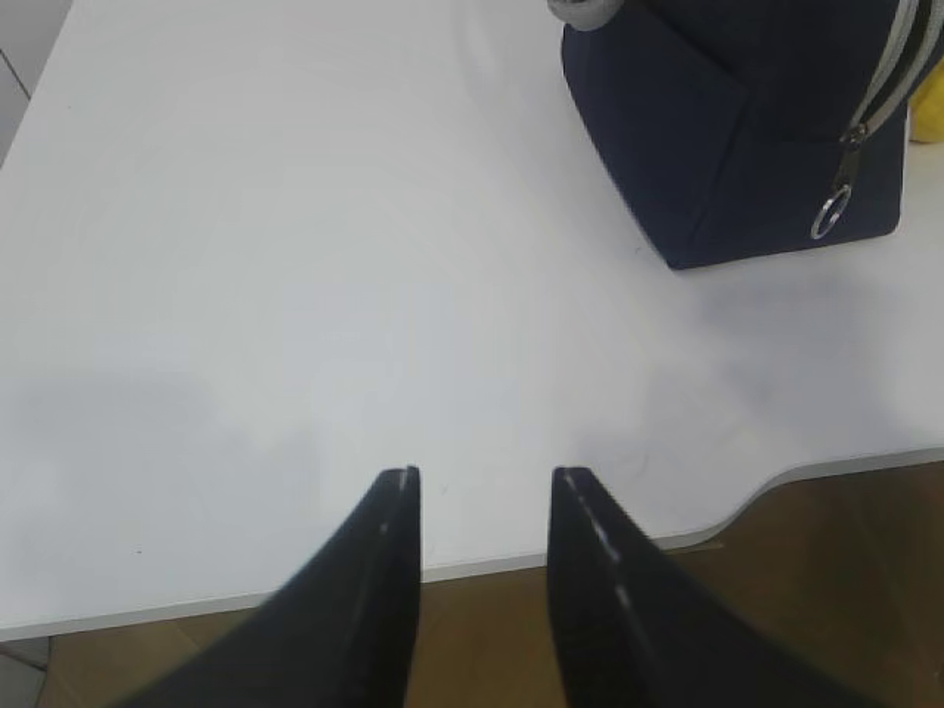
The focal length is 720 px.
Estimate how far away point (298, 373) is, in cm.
39.9
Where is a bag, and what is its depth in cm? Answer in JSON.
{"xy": [738, 133], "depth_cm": 34.2}
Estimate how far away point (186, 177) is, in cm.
49.9
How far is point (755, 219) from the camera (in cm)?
38.2
